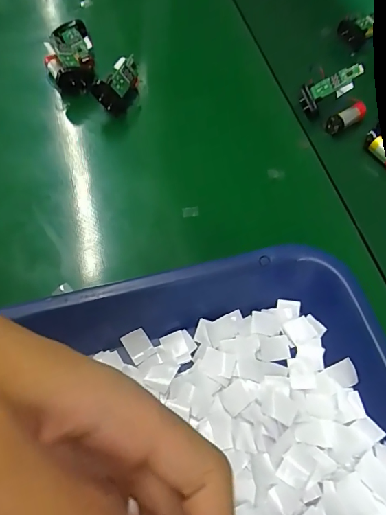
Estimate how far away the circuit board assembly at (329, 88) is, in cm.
34.9
